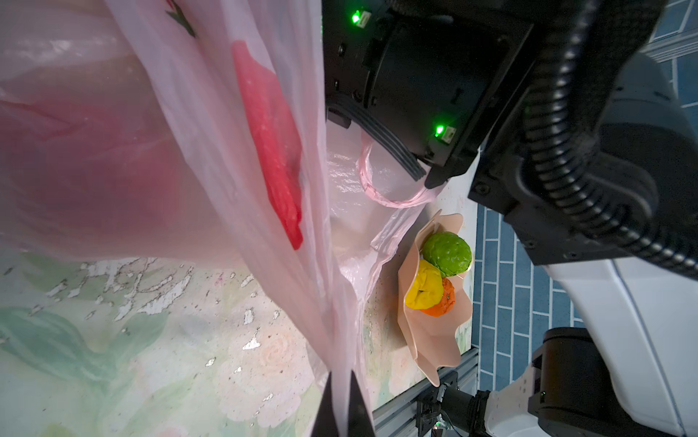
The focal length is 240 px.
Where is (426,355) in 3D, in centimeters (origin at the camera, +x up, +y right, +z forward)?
(-17.8, 14.2, 40.0)

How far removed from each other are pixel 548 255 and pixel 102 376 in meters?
0.245

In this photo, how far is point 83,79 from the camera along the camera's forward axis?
5.04 inches

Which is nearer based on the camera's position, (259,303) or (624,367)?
(624,367)

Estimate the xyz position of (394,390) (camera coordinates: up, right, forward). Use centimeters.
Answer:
(-23.6, 9.1, 40.8)

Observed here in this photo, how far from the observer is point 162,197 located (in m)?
0.163

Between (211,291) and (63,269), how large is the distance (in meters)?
0.083

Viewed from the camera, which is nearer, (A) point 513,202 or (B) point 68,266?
(A) point 513,202

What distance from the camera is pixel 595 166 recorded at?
0.222ft

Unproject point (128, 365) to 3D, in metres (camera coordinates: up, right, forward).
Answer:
(-0.077, -0.139, 0.161)

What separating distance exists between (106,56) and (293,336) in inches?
9.34

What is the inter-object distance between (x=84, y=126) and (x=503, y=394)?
0.491m

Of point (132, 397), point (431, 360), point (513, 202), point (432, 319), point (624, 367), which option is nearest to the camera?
point (513, 202)

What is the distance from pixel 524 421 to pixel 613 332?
21.6cm

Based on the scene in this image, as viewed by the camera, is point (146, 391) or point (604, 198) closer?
point (604, 198)

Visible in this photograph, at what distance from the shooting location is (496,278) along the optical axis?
774mm

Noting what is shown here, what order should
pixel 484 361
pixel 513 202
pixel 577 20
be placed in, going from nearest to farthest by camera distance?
pixel 577 20 → pixel 513 202 → pixel 484 361

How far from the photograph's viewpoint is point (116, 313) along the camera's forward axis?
15.6 cm

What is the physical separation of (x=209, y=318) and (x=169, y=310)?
1.13 inches

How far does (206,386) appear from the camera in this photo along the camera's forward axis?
0.643ft

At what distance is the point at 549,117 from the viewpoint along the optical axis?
0.066m

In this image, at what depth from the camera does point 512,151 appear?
7.7cm

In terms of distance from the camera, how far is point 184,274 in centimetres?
18.3
